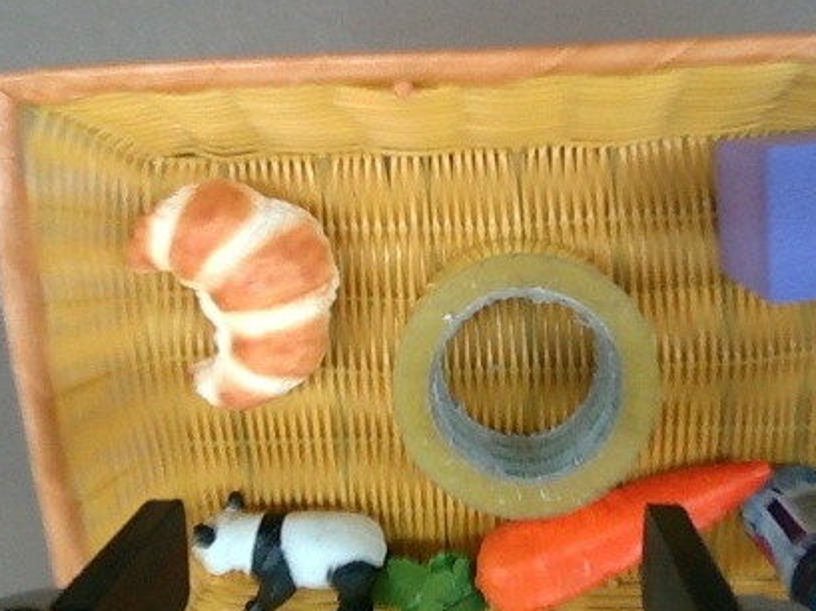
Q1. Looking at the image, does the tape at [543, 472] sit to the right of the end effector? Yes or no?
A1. yes

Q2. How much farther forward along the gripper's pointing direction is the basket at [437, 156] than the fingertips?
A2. Approx. 20 cm.

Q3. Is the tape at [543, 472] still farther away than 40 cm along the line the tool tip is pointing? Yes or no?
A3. no

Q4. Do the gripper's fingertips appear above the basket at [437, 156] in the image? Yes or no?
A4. No.

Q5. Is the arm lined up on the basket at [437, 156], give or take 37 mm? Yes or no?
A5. no

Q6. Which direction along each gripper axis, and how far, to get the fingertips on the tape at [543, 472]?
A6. 4 cm right; 5 cm down; 16 cm forward.

